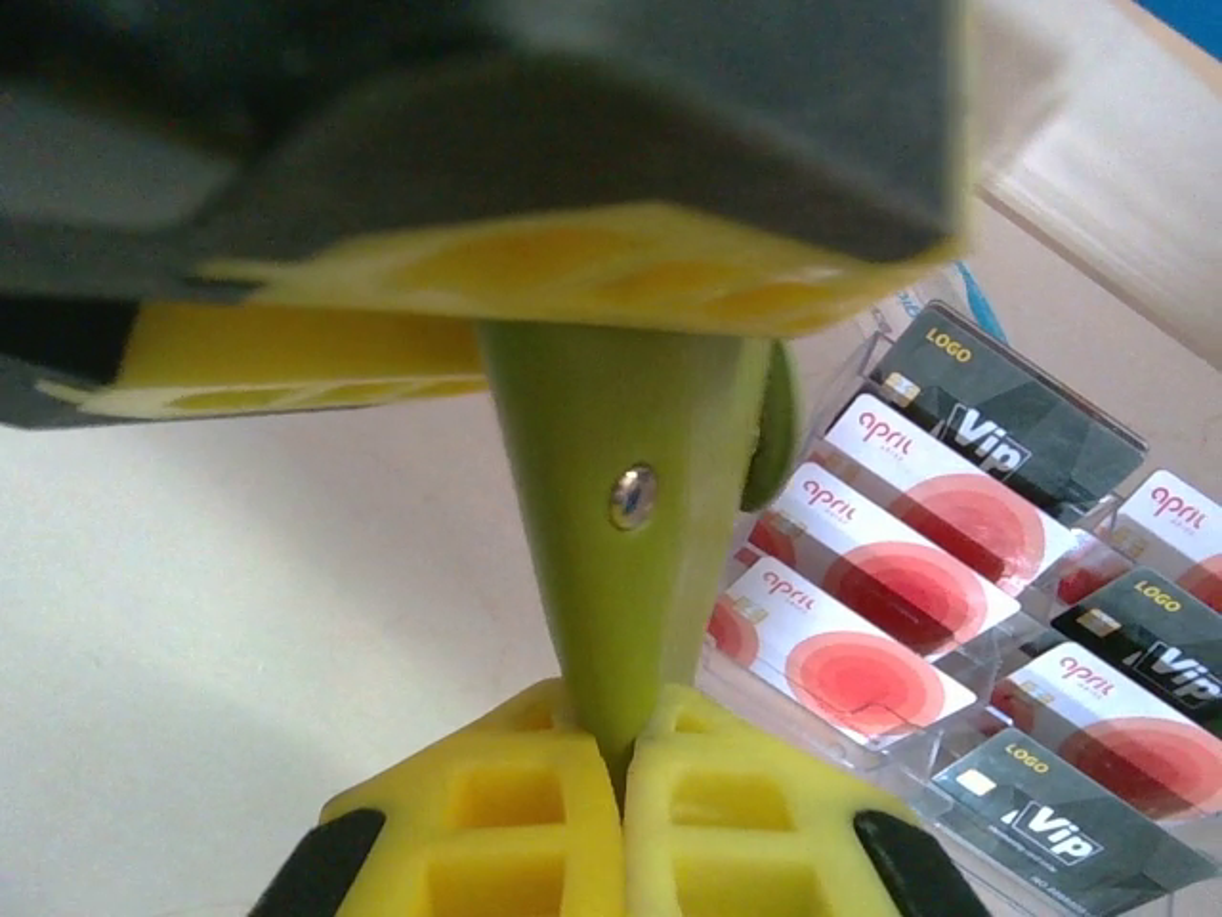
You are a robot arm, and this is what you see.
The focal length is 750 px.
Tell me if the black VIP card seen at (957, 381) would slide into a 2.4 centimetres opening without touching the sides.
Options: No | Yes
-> No
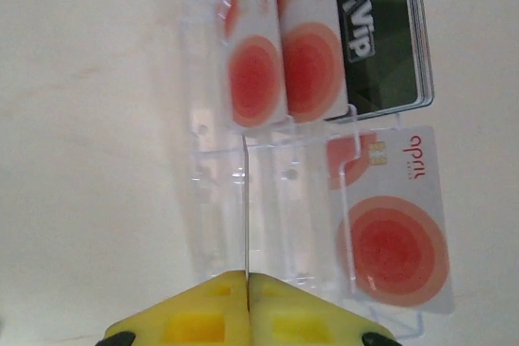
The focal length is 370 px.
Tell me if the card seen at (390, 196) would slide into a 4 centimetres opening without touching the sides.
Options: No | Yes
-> No
